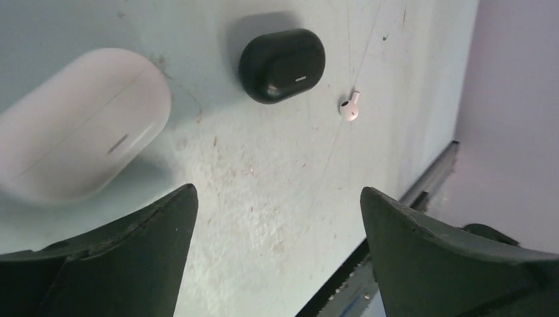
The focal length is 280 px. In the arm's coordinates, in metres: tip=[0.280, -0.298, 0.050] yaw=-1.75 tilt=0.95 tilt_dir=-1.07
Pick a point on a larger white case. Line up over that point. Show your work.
Larger white case: at (79, 126)
Spot straight below the gripper: (223, 170)
Offset right in the picture ≈ -0.074 m
Offset up in the picture ≈ 0.045 m
Picture right, in the arm's axes = (cos(yaw), sin(yaw)) = (cos(-1.75), sin(-1.75)) = (-0.178, -0.984)
Picture up, in the arm's axes = (-sin(yaw), cos(yaw)) = (0.984, -0.178)
Move = offset right × picture right + offset up × picture up = -0.074 × (-0.178, -0.984) + 0.045 × (0.984, -0.178) = (0.057, 0.065) m
Goal = tip + move = (0.280, -0.298) + (0.057, 0.065) = (0.337, -0.233) m
Distance to move = √(0.057² + 0.065²) = 0.086 m
Lined up before the move (within 0.02 m)? 0.086 ≥ 0.02, so no
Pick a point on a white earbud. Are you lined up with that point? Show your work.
White earbud: at (349, 107)
Spot straight below the gripper: (223, 170)
Offset right in the picture ≈ 0.133 m
Offset up in the picture ≈ 0.024 m
Picture right, in the arm's axes = (cos(yaw), sin(yaw)) = (cos(-1.75), sin(-1.75)) = (-0.178, -0.984)
Picture up, in the arm's axes = (-sin(yaw), cos(yaw)) = (0.984, -0.178)
Move = offset right × picture right + offset up × picture up = 0.133 × (-0.178, -0.984) + 0.024 × (0.984, -0.178) = (0.000, -0.135) m
Goal = tip + move = (0.280, -0.298) + (0.000, -0.135) = (0.280, -0.433) m
Distance to move = √(0.000² + (-0.135)²) = 0.135 m
Lined up (within 0.02 m)? 0.135 ≥ 0.02, so no
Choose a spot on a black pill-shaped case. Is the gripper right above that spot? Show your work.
Black pill-shaped case: at (282, 65)
Spot straight below the gripper: (223, 170)
Offset right in the picture ≈ 0.028 m
Offset up in the picture ≈ 0.063 m
Picture right, in the arm's axes = (cos(yaw), sin(yaw)) = (cos(-1.75), sin(-1.75)) = (-0.178, -0.984)
Picture up, in the arm's axes = (-sin(yaw), cos(yaw)) = (0.984, -0.178)
Move = offset right × picture right + offset up × picture up = 0.028 × (-0.178, -0.984) + 0.063 × (0.984, -0.178) = (0.057, -0.039) m
Goal = tip + move = (0.280, -0.298) + (0.057, -0.039) = (0.337, -0.337) m
Distance to move = √(0.057² + (-0.039)²) = 0.069 m
Lined up (within 0.02 m)? 0.069 ≥ 0.02, so no
